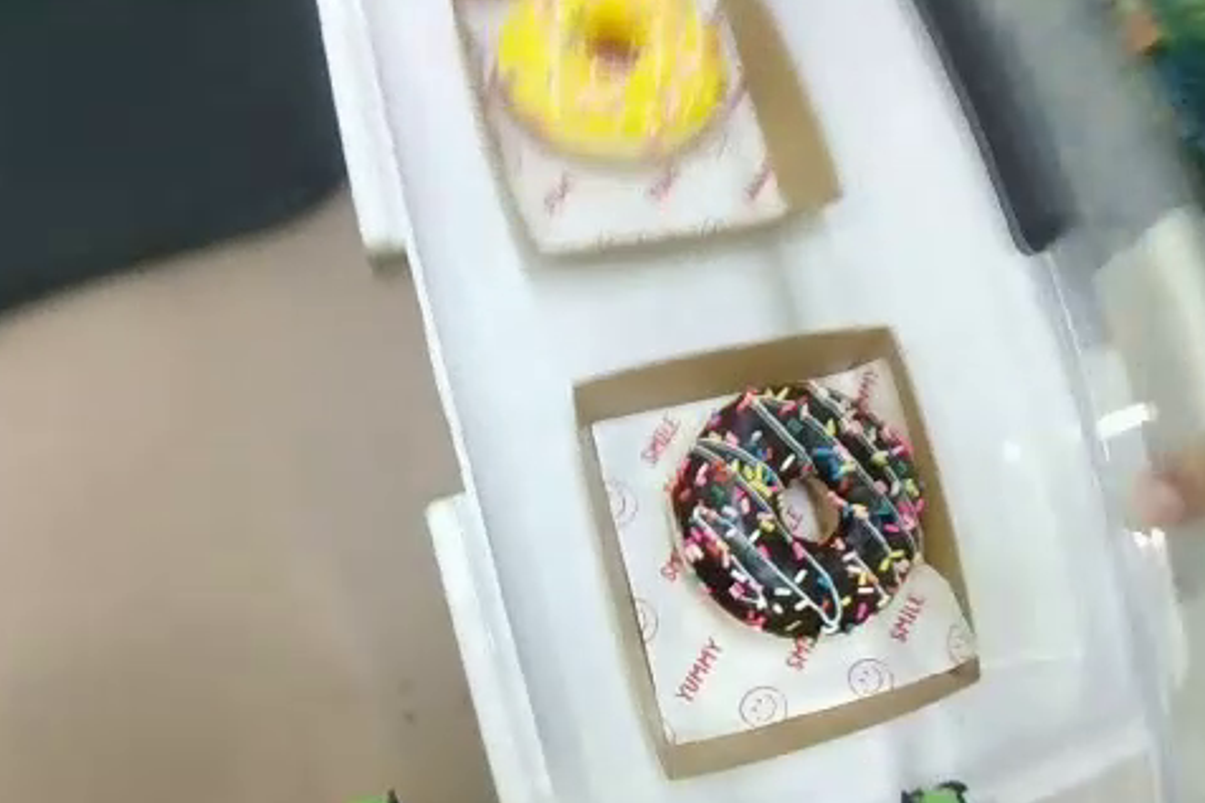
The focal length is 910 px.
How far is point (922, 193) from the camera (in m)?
0.376
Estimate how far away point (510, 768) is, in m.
0.303
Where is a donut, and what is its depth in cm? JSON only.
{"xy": [770, 442], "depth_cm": 31.3}
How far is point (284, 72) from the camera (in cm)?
34.2
